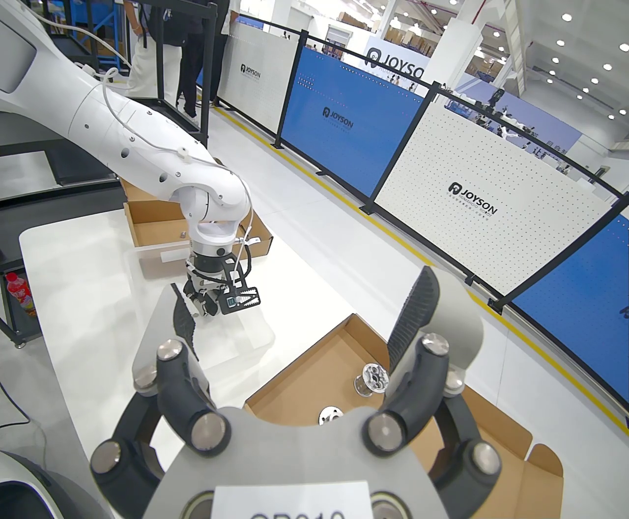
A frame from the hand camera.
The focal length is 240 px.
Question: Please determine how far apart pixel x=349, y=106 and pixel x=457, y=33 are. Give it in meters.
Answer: 1.87

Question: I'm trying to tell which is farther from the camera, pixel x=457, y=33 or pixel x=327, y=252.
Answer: pixel x=457, y=33

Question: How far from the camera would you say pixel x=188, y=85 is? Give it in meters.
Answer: 2.31

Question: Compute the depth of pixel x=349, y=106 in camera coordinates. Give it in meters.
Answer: 2.02

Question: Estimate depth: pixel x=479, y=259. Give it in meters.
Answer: 1.74

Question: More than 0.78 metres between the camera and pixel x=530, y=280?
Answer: yes

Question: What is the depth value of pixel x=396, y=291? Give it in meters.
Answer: 1.62

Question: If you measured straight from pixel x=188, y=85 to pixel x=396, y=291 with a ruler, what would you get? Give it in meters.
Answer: 2.79

